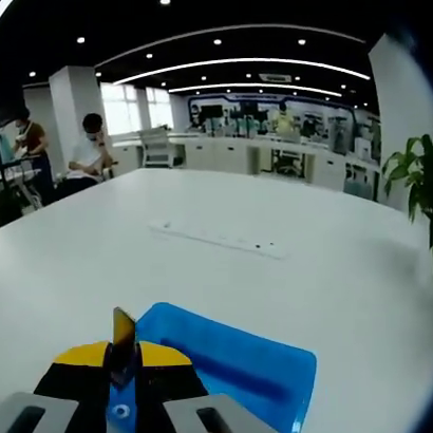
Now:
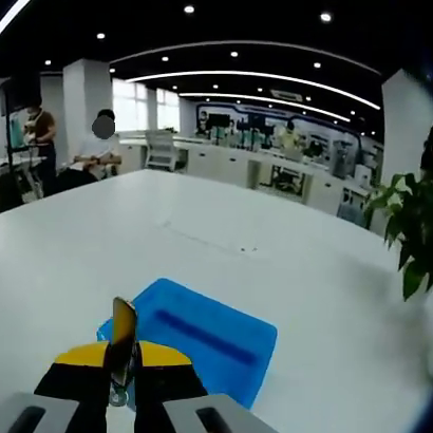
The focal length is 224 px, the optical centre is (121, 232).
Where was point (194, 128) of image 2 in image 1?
[188, 122]
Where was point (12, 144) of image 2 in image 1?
[2, 159]
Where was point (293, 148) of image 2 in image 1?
[289, 130]
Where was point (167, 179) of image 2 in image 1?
[165, 176]
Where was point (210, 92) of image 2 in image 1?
[199, 84]
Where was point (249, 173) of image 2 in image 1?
[249, 160]
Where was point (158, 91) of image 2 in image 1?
[148, 90]
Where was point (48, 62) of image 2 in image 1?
[32, 74]
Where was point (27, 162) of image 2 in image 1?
[21, 176]
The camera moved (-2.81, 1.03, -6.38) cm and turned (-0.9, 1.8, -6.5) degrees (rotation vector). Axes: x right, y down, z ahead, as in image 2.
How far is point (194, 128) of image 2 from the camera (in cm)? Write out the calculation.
Same point in image 1: (188, 122)
Lens distortion: too large to triangulate
Depth by eye ≈ 532.7 cm
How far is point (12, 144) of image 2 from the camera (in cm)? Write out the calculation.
Same point in image 1: (2, 159)
Lens distortion: too large to triangulate
Depth by eye ≈ 155.2 cm
